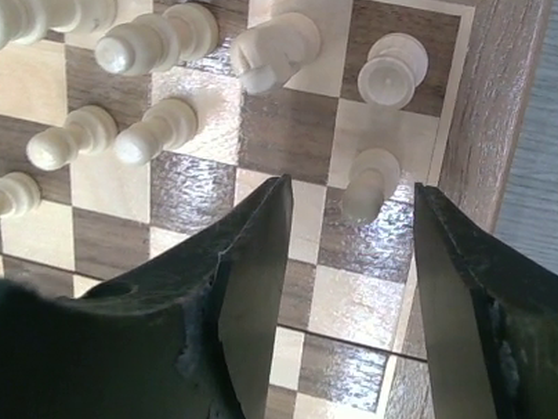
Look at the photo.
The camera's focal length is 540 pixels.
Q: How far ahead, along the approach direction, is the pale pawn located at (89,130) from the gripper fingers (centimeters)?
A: 2.6
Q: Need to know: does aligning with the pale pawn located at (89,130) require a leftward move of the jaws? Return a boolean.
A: true
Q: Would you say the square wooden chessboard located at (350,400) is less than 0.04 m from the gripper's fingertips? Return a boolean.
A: false
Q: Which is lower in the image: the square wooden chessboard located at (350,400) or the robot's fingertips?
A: the square wooden chessboard located at (350,400)
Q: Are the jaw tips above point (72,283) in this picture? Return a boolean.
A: true
